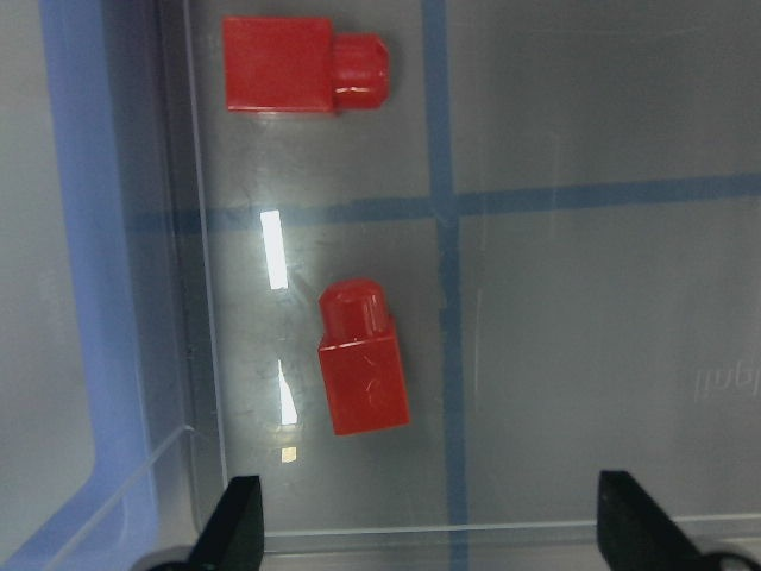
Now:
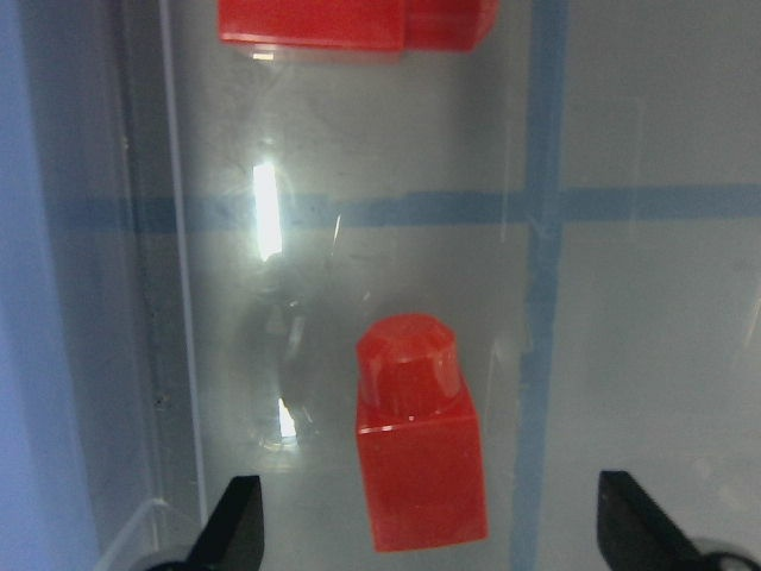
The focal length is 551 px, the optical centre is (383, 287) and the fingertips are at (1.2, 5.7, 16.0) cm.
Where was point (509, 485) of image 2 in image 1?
[440, 409]
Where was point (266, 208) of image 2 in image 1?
[259, 214]
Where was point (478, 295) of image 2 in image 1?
[404, 267]
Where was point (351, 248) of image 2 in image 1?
[315, 237]
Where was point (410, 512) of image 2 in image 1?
[355, 404]
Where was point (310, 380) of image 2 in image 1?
[293, 329]
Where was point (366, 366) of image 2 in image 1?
[324, 308]
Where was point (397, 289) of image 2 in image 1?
[348, 264]
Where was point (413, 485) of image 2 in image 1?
[356, 385]
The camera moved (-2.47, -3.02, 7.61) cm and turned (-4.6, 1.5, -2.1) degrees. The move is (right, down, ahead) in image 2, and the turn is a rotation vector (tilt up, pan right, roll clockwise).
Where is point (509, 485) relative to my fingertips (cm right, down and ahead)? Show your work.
Match in image 1: (440, 409)
Lens distortion: small
Corrected for the turn = (440, 409) rotated by (4.6, -1.5, 2.1) degrees = (421, 365)
Disparity in y = 365 − 485 = -120 px
Pixels from centre = 365 − 287 = 78 px
Depth = (focal length × move down − pixels from centre × move ahead) ÷ disparity = (551 × (-3.02) − 78 × 7.61) ÷ (-120) = (-1664.02 − 593.58) ÷ (-120) = -2257.6 ÷ (-120) = 18.8 cm
Right of the camera = (x − centre x) × depth ÷ focal length = (509 − 383) × 18.8 ÷ 551 = 4.3 cm
Down from the camera = (y − centre y) × depth ÷ focal length = (485 − 287) × 18.8 ÷ 551 = 6.8 cm
Offset = (right, down, depth) − fingertips = (4.3, 6.8, 18.8) − (1.2, 5.7, 16.0) = (3.1, 1.1, 2.8) cm
Between the fingers? no
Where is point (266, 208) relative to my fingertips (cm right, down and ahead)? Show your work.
Match in image 1: (259, 214)
Lens distortion: small
Corrected for the turn = (259, 214) rotated by (4.6, -1.5, 2.1) degrees = (245, 163)
Disparity in y = 163 − 208 = -45 px
Pixels from centre = 163 − 287 = -124 px
Depth = (focal length × move down − pixels from centre × move ahead) ÷ disparity = (551 × (-3.02) − (-124) × 7.61) ÷ (-45) = (-1664.02 − (-943.64)) ÷ (-45) = -720.38 ÷ (-45) = 16.0 cm
Right of the camera = (x − centre x) × depth ÷ focal length = (266 − 383) × 16.0 ÷ 551 = -3.4 cm
Down from the camera = (y − centre y) × depth ÷ focal length = (208 − 287) × 16.0 ÷ 551 = -2.3 cm
Offset = (right, down, depth) − fingertips = (-3.4, -2.3, 16.0) − (1.2, 5.7, 16.0) = (-4.6, -8.0, 0.0) cm
Between the fingers? no
